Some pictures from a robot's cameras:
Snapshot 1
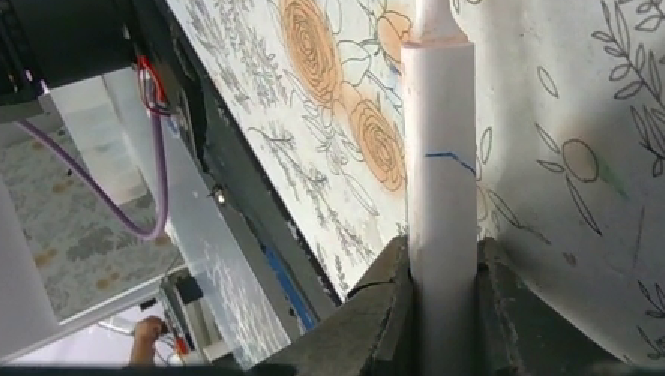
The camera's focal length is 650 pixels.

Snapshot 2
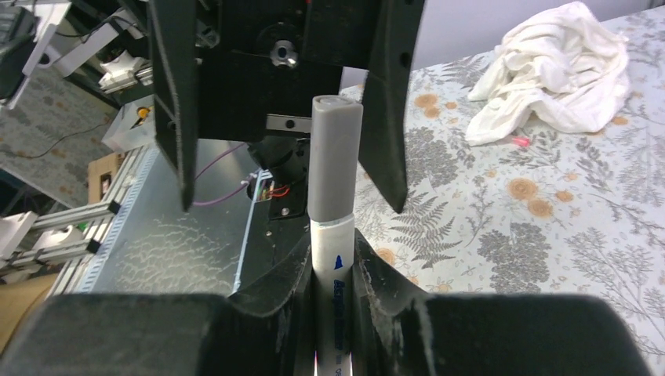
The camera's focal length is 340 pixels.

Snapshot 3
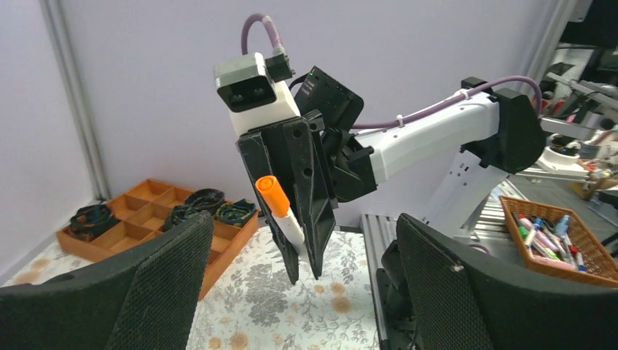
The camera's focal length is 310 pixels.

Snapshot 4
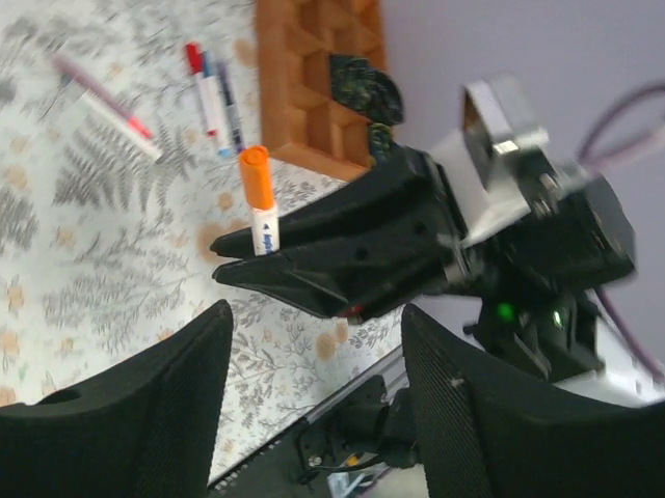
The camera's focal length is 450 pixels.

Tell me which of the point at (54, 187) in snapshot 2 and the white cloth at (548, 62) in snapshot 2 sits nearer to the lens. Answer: white cloth at (548, 62) in snapshot 2
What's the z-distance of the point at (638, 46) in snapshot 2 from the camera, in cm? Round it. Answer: 61
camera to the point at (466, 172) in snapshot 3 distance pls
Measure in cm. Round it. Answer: 46
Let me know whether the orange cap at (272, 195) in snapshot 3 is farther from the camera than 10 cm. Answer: yes
